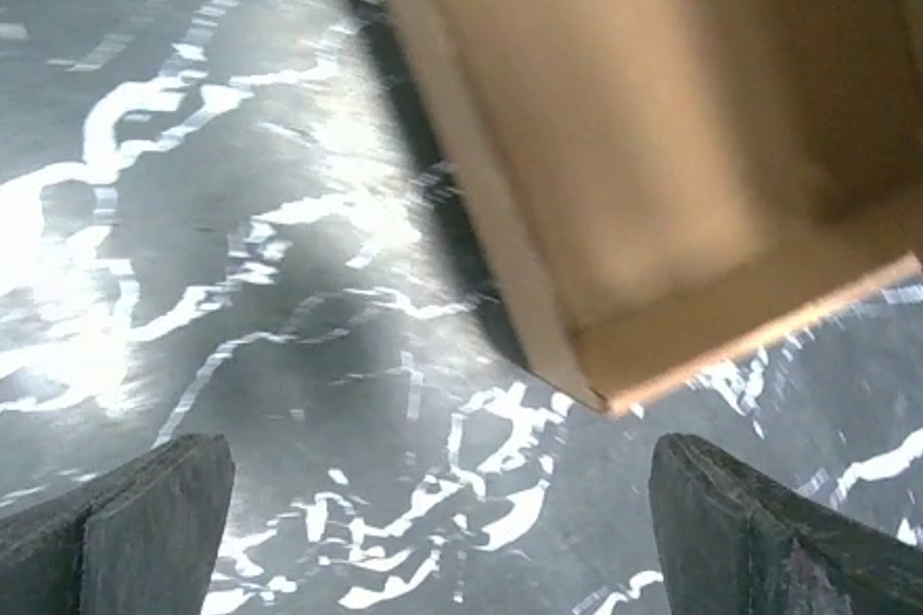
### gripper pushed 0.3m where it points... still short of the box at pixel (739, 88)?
no

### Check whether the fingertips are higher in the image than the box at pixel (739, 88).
no

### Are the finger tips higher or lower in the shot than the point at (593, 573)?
higher

